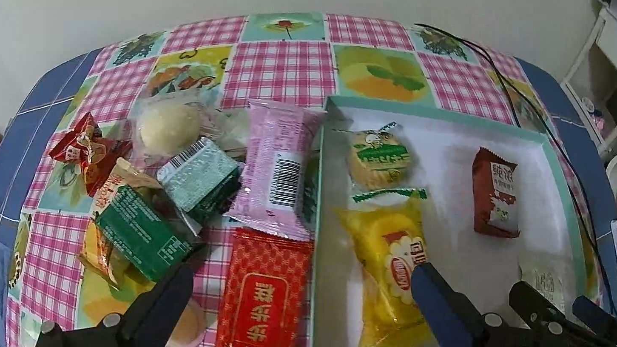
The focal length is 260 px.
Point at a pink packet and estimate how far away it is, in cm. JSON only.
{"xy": [267, 203], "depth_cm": 17.4}
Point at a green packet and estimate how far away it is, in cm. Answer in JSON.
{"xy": [130, 223], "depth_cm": 15.3}
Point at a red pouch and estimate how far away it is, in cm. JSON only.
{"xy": [260, 309], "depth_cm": 16.0}
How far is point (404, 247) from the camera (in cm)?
14.2
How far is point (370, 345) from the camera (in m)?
0.134
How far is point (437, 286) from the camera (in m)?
0.083
